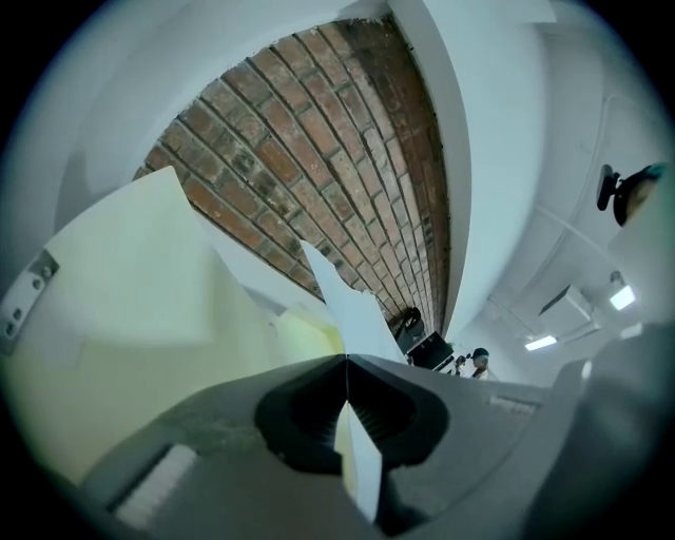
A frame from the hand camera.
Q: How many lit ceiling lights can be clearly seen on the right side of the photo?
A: Two
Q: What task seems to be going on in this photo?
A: Handling a thin, pale sheet
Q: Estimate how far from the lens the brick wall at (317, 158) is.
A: 32.7 cm
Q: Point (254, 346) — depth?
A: 20.3 cm
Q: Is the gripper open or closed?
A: The gripper looks closed, with its black fingertips meeting.
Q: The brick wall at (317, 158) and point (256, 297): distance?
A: 33.9 cm
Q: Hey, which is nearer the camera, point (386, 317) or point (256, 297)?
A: point (256, 297)
